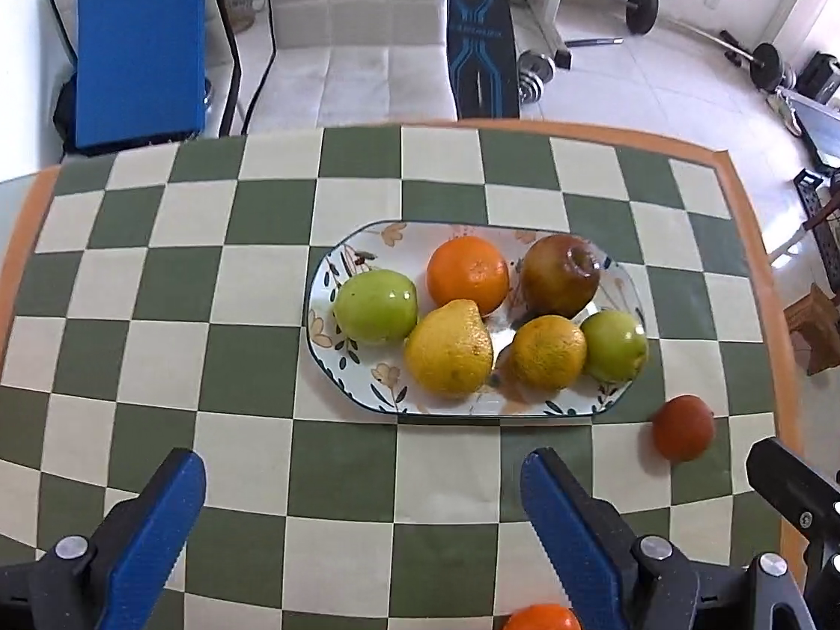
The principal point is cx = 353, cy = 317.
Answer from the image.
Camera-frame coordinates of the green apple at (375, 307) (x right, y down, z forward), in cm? (1.0, -1.2, 31.7)
